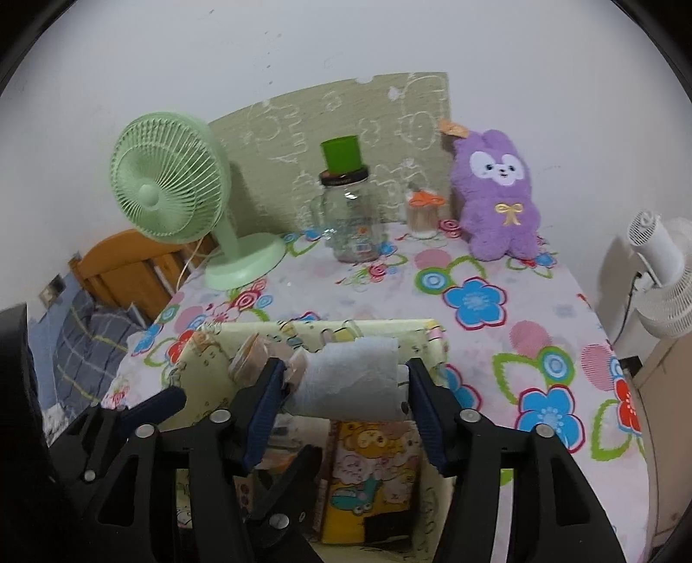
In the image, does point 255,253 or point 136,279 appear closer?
point 255,253

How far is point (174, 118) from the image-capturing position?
223mm

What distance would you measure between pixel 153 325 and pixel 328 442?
44.6cm

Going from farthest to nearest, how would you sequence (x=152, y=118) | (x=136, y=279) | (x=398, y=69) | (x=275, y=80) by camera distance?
(x=136, y=279) → (x=275, y=80) → (x=398, y=69) → (x=152, y=118)

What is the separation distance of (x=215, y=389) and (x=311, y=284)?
22.3 centimetres

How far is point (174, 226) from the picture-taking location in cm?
32.0

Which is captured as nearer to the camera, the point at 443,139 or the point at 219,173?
the point at 219,173

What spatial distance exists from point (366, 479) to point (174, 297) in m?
0.505

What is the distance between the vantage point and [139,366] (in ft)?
1.059

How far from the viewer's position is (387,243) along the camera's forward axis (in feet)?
1.437

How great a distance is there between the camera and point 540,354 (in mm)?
220

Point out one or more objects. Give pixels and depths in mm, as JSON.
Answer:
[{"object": "colourful packets", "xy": [372, 472], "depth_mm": 112}, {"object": "floral tablecloth", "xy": [476, 299], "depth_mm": 301}]

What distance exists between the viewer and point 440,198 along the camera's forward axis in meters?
0.363

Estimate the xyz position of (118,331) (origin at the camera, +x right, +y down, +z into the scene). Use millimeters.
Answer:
(-798, 124, 685)

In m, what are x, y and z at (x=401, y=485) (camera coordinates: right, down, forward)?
(0.030, 0.101, 0.114)

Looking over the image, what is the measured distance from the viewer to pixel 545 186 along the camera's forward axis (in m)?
0.380

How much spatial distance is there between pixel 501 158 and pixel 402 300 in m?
0.276

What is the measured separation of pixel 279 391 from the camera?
0.338 feet
